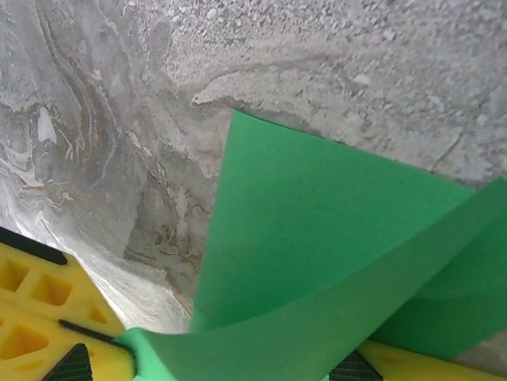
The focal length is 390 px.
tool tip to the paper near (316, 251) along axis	1.1cm
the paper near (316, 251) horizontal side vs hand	right
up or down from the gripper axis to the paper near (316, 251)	up
